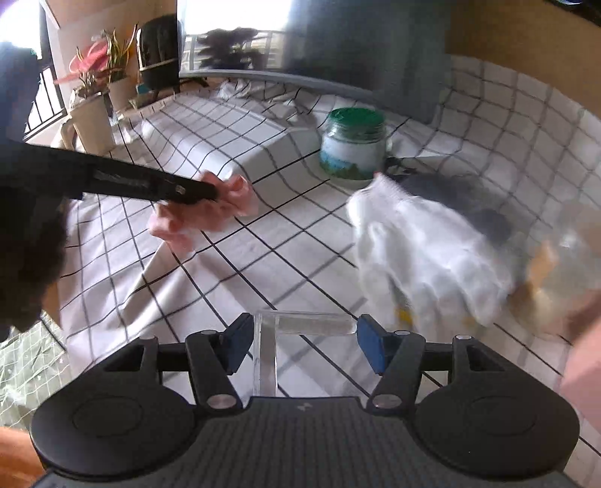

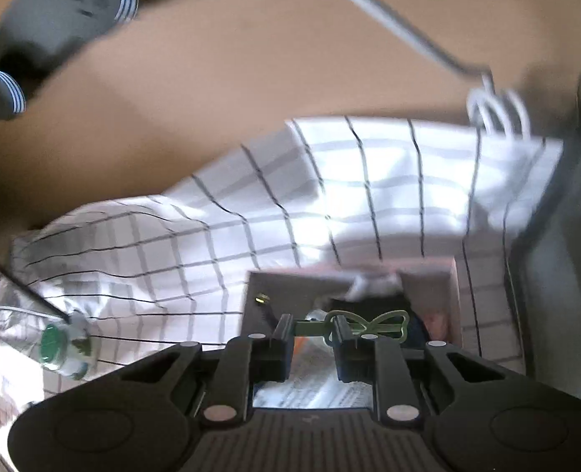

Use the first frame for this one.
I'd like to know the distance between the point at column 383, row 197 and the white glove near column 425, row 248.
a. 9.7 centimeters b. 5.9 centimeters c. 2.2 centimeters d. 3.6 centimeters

b

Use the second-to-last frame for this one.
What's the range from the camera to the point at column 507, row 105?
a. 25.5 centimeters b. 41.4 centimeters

a

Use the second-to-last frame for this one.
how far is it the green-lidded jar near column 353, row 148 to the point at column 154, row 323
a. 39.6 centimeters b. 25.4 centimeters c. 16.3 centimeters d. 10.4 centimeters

b

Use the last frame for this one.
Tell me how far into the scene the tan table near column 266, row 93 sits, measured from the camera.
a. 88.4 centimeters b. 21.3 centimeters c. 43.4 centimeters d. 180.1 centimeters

b

